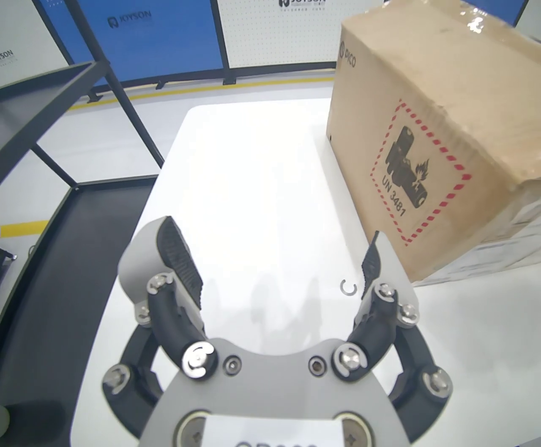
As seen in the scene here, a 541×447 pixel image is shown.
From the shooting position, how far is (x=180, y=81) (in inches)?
79.97

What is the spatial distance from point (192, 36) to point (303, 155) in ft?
7.398

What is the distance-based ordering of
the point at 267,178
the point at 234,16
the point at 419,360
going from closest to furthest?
the point at 419,360
the point at 267,178
the point at 234,16

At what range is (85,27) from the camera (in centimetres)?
35.2

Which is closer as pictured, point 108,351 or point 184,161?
point 108,351

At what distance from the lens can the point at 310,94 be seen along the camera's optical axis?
1837 mm

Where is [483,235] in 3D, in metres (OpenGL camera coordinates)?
(0.136, -0.009, -0.124)

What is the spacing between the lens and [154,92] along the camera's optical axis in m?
1.987

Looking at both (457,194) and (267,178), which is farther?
(267,178)

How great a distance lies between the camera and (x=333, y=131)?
332 mm

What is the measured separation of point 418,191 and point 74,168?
2000 mm

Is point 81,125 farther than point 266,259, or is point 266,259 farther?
point 81,125

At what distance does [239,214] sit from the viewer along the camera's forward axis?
0.290m

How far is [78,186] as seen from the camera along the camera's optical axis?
68.5cm

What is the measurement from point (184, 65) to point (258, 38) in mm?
763

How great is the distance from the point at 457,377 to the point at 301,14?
8.330 ft

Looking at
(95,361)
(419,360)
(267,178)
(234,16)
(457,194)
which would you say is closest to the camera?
(419,360)

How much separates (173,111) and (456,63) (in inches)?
83.19

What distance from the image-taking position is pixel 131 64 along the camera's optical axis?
1.837m

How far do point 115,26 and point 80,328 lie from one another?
8.055 feet

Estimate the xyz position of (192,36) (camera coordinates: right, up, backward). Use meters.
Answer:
(-0.762, 1.701, -1.736)

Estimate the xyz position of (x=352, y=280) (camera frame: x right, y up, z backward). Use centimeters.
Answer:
(8.6, -6.4, -22.7)

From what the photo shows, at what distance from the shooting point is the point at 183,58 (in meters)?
1.866
